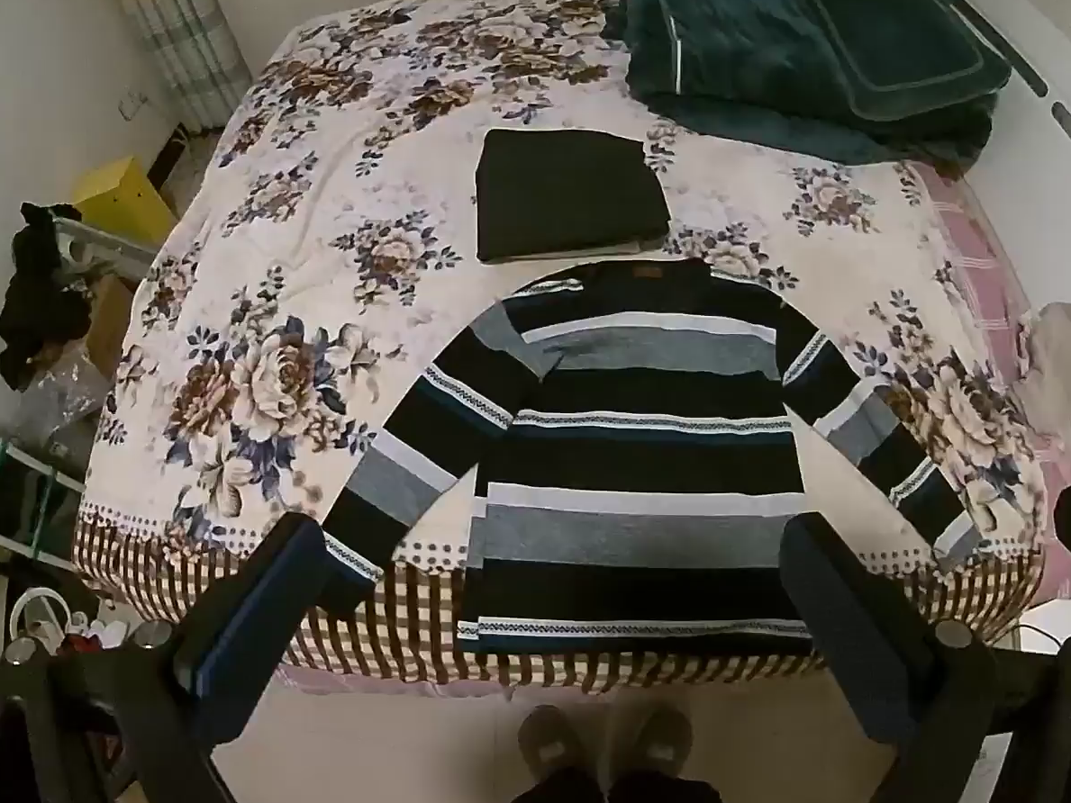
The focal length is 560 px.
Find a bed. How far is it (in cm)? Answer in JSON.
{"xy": [258, 248], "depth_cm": 91.7}
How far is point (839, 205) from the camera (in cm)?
93.5
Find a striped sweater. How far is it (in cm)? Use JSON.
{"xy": [637, 455], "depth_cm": 71.7}
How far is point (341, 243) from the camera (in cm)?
91.5
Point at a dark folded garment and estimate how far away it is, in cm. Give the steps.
Location: (569, 194)
Edge pixels: (476, 196), (662, 190)
Span in pixels = √((662 − 476)² + (196 − 190)²) = 186 px
Real span ≈ 30.0 cm
Depth = focal length × real span ÷ span in pixels = 560 × 30.0 ÷ 186 = 90.3 cm
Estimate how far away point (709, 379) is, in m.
0.772
